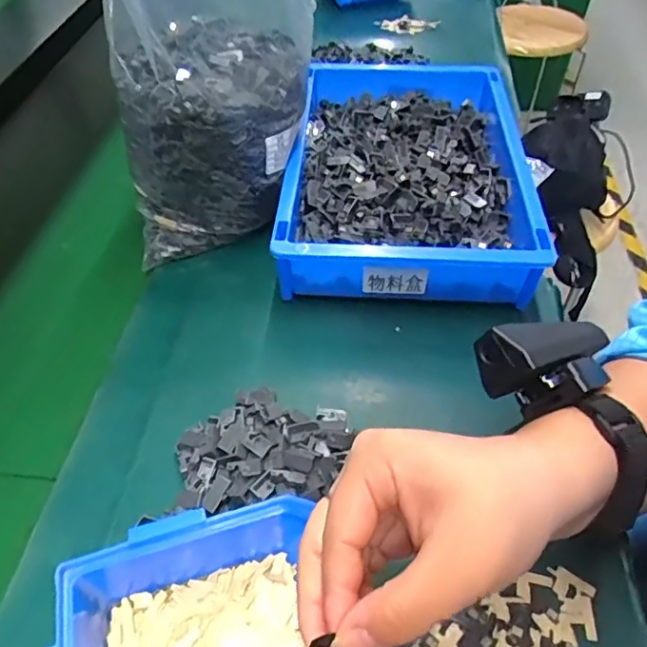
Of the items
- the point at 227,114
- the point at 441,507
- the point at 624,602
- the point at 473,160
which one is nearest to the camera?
the point at 441,507

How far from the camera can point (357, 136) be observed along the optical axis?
54.0 cm

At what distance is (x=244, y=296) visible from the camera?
0.463 m

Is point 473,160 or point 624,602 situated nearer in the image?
point 624,602

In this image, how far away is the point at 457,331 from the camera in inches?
17.23

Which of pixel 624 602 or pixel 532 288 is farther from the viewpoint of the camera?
pixel 532 288

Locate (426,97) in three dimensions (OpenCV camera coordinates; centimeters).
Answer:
(11.3, -24.7, 58.9)

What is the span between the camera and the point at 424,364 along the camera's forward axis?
1.422 feet

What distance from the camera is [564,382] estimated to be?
256 mm

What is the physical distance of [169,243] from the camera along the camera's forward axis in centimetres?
48.6

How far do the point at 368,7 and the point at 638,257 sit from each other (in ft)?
3.694

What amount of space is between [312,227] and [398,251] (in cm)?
9.8

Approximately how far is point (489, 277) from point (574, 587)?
0.702 feet

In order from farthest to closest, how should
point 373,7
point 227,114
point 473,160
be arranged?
1. point 373,7
2. point 473,160
3. point 227,114

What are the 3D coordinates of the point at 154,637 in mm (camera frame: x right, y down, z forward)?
(-89, 166, 286)

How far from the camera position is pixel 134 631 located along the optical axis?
0.288 metres

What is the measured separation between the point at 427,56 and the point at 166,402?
0.643 metres

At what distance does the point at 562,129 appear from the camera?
0.907 meters

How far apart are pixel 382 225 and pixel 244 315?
14.0 cm

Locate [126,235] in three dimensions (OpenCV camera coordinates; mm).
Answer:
(-180, -80, 493)

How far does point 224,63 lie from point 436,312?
265 mm

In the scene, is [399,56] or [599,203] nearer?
[399,56]

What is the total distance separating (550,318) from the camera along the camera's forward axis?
1.435 ft
